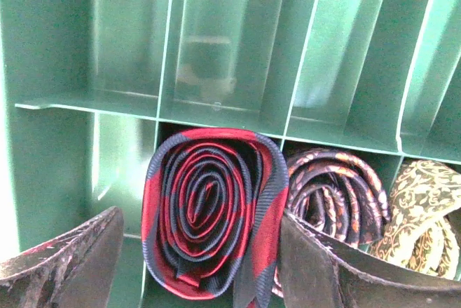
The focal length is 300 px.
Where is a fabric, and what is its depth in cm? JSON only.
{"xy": [216, 196], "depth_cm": 18.1}
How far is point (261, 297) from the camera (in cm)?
13.0
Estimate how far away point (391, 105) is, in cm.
16.0
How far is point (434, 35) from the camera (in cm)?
18.8
